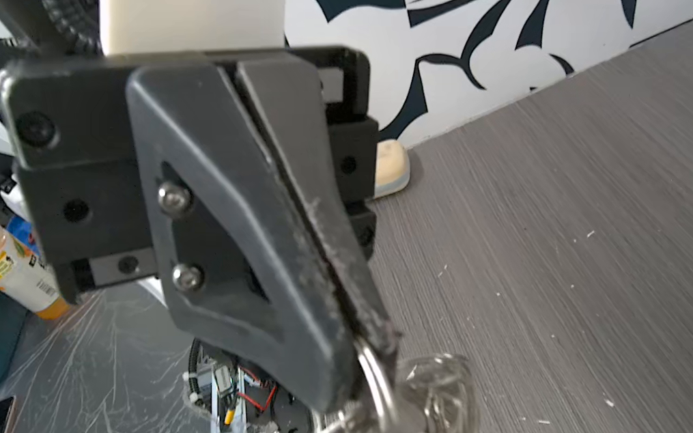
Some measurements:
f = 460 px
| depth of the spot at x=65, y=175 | 112 millimetres |
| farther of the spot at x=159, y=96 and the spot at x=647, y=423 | The spot at x=647, y=423 |
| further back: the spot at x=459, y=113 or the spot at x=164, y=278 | The spot at x=459, y=113 |
